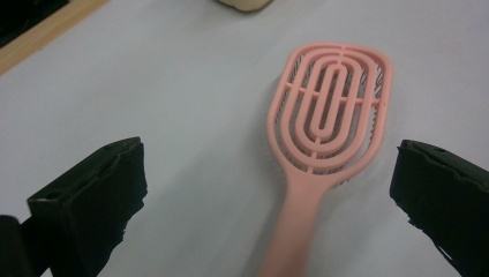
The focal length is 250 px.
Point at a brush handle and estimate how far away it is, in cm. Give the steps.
Location: (284, 263)
Edge pixels: (276, 227), (311, 239)
Apparent span = √((311 − 276)² + (239 − 227)²) = 37 px
Actual span ≈ 2.1 cm
Depth = focal length × actual span ÷ apparent span = 250 × 2.1 ÷ 37 = 14.2 cm
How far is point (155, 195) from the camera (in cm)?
19.6
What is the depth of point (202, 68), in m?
0.246
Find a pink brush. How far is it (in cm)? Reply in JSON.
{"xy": [328, 112], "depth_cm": 16.9}
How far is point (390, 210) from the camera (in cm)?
16.3
